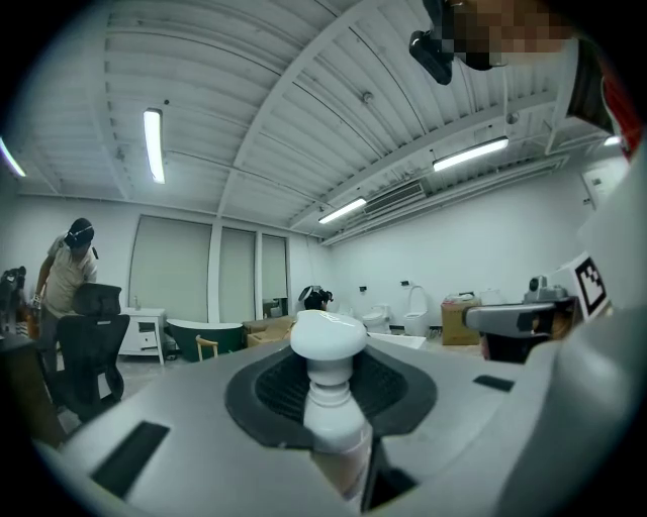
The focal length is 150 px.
distance camera the surface at x=193, y=231
Give it in cm. Leave out the unit. 252
I'd like the distance from the camera to the surface at x=327, y=201. Give it in cm. Leave out the unit. 280
If I'm looking through this camera, how far away is the surface at x=375, y=230 in cm? Leave out the unit. 379
